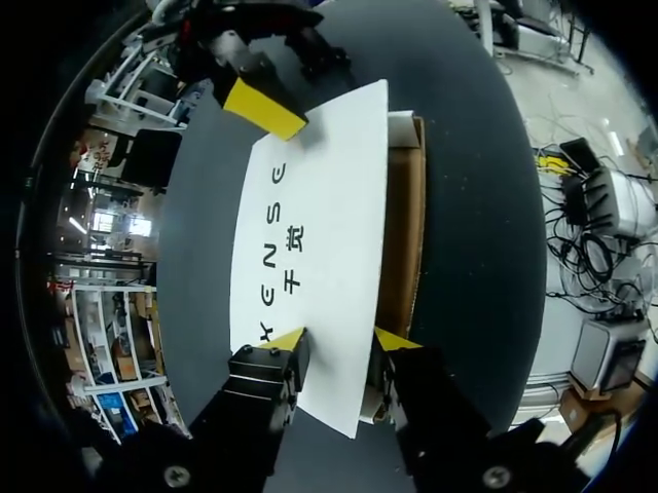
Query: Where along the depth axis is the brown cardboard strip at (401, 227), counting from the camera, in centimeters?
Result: Around 14.4 centimeters.
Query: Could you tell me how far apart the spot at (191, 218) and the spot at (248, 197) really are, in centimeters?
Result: Around 24.8 centimeters.
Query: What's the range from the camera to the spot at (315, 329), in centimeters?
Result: Around 11.4 centimeters.
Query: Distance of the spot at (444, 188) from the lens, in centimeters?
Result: Around 13.9 centimeters.
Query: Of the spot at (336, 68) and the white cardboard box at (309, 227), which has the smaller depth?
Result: The white cardboard box at (309, 227).
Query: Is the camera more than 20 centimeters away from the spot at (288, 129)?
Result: No.
